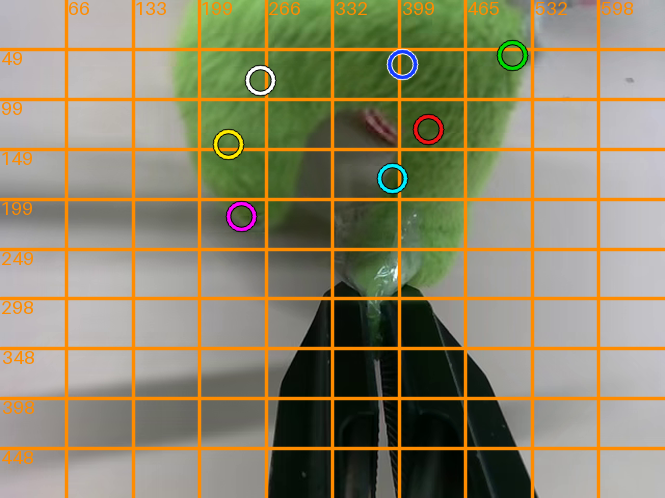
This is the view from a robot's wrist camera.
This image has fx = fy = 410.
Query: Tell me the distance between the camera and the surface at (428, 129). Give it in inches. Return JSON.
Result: {"answer_in": 2.8}
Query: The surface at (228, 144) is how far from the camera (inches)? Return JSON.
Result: {"answer_in": 2.7}
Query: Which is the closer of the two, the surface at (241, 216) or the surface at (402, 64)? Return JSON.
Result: {"answer": "surface at (402, 64)"}
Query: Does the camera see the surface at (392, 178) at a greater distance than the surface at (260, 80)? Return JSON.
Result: {"answer": true}
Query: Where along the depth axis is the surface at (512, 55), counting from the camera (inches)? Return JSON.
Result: {"answer_in": 2.5}
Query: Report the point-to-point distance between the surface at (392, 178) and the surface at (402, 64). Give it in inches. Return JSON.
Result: {"answer_in": 1.1}
